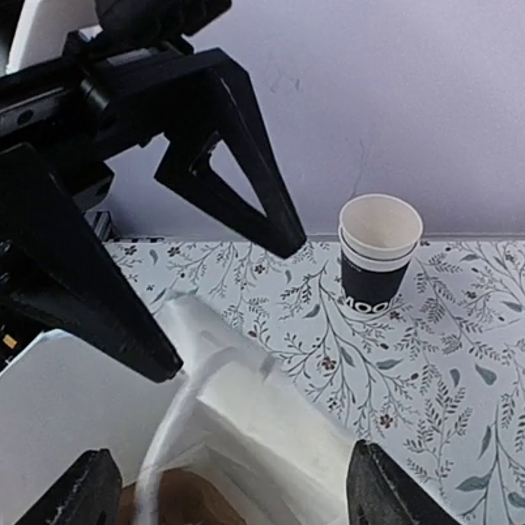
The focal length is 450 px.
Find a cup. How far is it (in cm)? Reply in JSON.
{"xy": [380, 231], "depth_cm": 43.8}
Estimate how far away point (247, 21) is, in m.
0.47
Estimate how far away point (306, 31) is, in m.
0.47
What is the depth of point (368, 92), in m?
0.52
